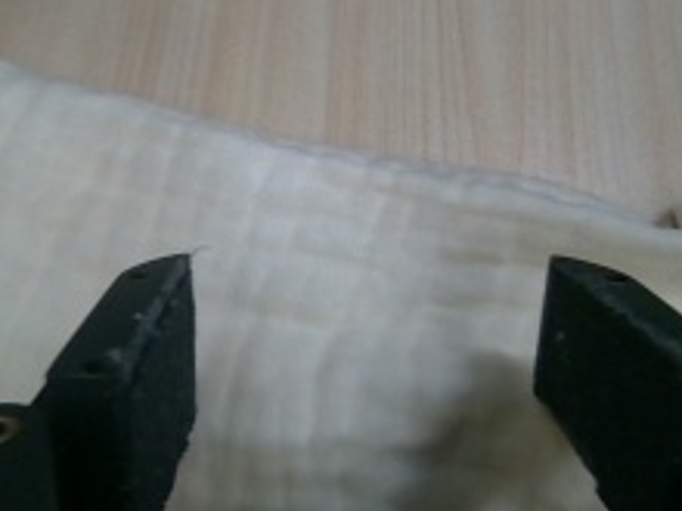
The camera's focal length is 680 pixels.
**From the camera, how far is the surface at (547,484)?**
roughly 4.9 inches

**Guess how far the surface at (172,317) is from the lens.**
roughly 3.3 inches

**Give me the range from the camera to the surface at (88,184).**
roughly 5.5 inches

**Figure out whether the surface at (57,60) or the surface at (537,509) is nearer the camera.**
the surface at (537,509)

